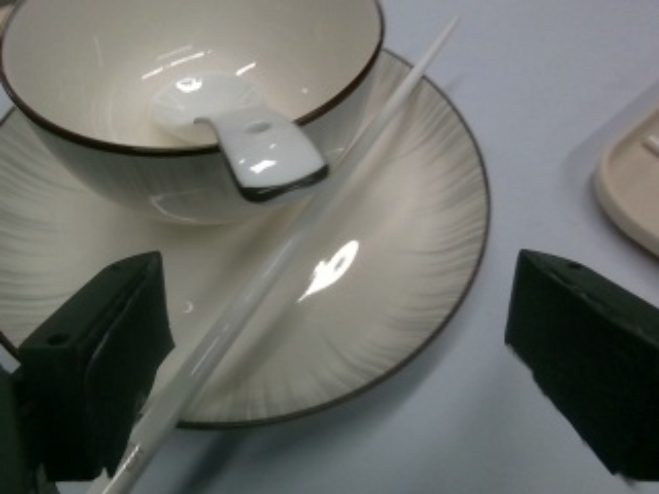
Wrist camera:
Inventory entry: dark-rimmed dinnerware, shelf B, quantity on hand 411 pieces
Prompt: What's the straight distance from the cream bowl at (114, 62) over to the spot at (116, 289)? Roughly is fine.
Response: The segment joining the cream bowl at (114, 62) and the spot at (116, 289) has a length of 117 millimetres.

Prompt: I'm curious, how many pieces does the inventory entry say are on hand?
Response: The entry lists 411 pieces on hand.

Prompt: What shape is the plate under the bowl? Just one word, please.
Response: Round

Prompt: What is the distance between the camera and the cream bowl at (114, 62)? Roughly is fine.
Response: The distance from the camera to the cream bowl at (114, 62) is 156 millimetres.

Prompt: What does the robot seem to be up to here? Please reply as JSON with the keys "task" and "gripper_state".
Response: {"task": "handling or arranging tableware", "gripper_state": "open"}

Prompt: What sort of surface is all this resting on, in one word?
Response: Table

Prompt: For this image, is the camera closer to the ribbed plate at (392, 248) or not, when compared with the white spoon at (252, 145)?
Response: no

